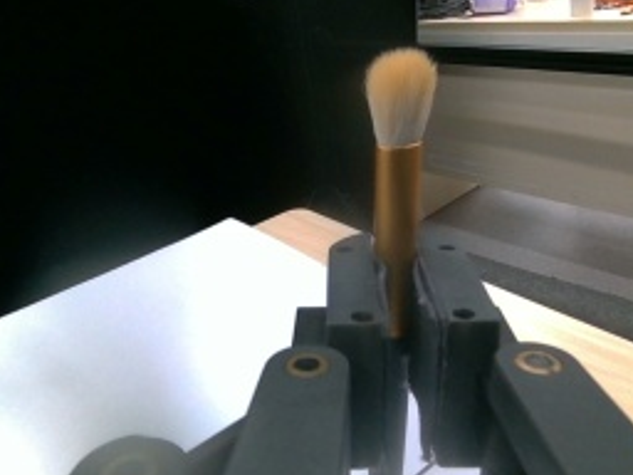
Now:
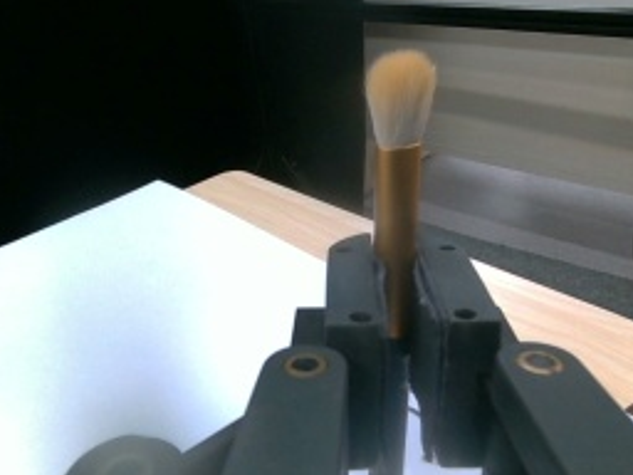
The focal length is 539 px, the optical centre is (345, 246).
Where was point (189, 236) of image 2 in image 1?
[260, 271]
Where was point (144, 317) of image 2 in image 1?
[224, 346]
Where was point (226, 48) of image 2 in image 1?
[284, 87]
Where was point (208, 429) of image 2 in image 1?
hidden
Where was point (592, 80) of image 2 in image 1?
out of view
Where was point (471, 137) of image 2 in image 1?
[521, 170]
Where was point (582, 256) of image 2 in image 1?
out of view
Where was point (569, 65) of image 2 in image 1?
[622, 101]
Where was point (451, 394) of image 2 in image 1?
on the gripper
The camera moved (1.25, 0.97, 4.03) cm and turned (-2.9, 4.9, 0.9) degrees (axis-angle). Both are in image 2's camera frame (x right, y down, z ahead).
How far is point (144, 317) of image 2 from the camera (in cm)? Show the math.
Same point in image 1: (224, 346)
Lens distortion: small
Without the rotation = (224, 346) rotated by (2.9, -4.9, -0.9) degrees = (177, 322)
Parallax in x = 177 − 144 = 33 px
Pixels from centre = 177 − 345 = -168 px
Depth = (focal length × move right − pixels from centre × move ahead) ÷ parallax = (539 × 1.25 − (-168) × 4.03) ÷ 33 = (673.75 − (-677.04)) ÷ 33 = 1350.79 ÷ 33 = 40.9 cm
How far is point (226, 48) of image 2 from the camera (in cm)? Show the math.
Same point in image 1: (284, 87)
Lens distortion: small
Without the rotation = (284, 87) rotated by (2.9, -4.9, -0.9) degrees = (233, 56)
Parallax in y = 56 − 48 = 8 px, too small to triangulate
Estimated depth ≈ 142.9 cm
